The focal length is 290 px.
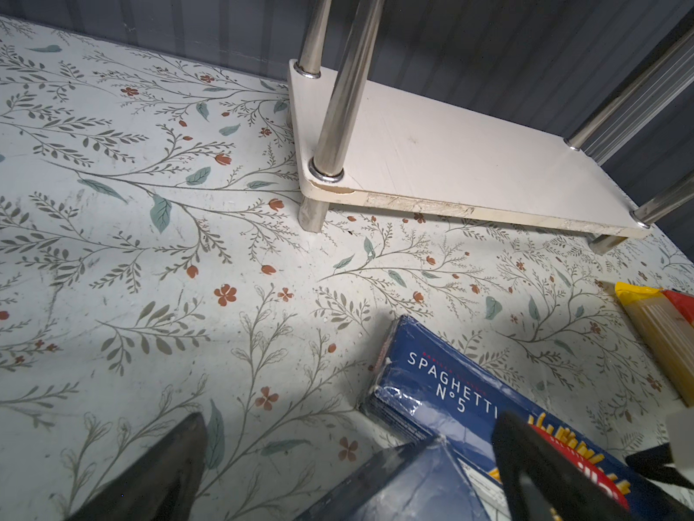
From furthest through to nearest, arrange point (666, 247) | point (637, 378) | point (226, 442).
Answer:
point (666, 247) > point (637, 378) > point (226, 442)

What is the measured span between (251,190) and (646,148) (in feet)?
2.909

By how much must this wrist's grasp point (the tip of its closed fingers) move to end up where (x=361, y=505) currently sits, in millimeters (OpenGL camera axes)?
(6, -41, -23)

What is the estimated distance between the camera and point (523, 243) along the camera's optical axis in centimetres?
39.8

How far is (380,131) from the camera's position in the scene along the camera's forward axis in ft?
1.021

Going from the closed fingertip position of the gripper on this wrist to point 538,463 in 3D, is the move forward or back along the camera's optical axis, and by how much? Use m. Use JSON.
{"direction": "back", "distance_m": 0.021}

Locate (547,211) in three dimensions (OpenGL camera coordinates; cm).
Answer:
(22.9, 5.3, -33.0)

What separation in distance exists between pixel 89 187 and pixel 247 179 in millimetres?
126

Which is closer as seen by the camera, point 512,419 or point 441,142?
point 512,419

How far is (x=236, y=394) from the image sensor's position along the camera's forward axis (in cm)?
19.2

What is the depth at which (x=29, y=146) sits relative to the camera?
0.244 m

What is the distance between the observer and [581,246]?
1.473 feet

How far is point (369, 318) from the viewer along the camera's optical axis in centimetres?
25.5

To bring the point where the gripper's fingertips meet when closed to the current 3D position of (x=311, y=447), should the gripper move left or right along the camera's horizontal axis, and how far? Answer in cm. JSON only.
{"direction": "left", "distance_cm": 2.3}

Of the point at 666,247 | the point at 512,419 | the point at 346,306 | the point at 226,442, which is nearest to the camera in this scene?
the point at 512,419

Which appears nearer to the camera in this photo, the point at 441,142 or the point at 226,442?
the point at 226,442

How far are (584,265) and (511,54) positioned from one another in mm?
366

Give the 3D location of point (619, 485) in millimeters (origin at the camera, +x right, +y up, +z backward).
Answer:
(184, -142, -195)

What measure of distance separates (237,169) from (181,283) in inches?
5.30

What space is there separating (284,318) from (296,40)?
1.329ft

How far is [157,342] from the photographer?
0.194 m

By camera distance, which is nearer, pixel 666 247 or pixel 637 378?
pixel 637 378

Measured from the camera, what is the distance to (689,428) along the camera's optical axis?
0.143m

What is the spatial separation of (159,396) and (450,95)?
0.611 m

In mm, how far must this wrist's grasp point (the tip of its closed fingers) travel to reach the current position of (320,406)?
120

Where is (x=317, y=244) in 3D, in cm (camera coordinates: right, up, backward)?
(-2.8, 1.5, -28.3)

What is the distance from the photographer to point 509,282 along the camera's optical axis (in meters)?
0.343
